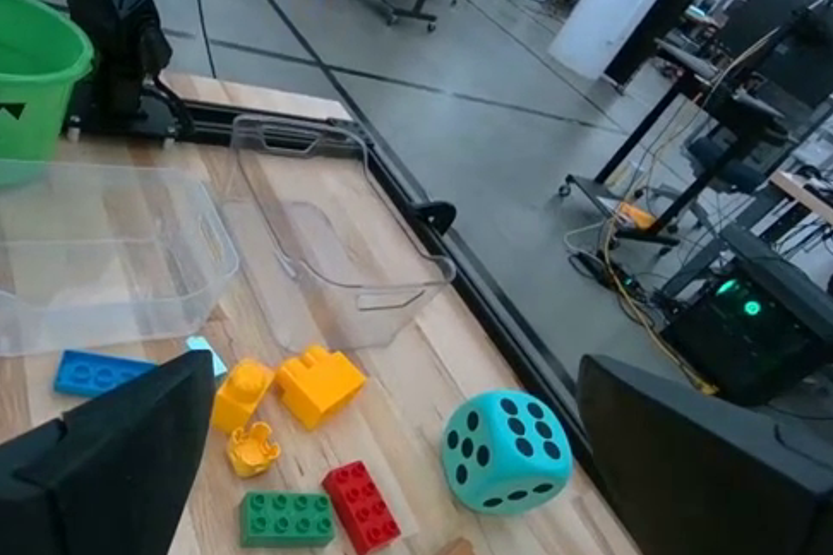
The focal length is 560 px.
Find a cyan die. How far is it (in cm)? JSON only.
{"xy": [504, 441], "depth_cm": 45.3}
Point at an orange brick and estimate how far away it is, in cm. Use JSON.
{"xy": [321, 379], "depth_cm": 48.3}
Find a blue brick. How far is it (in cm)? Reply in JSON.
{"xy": [93, 372], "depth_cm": 41.9}
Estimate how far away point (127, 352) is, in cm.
46.0
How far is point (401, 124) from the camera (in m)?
3.61
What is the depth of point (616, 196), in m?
3.67
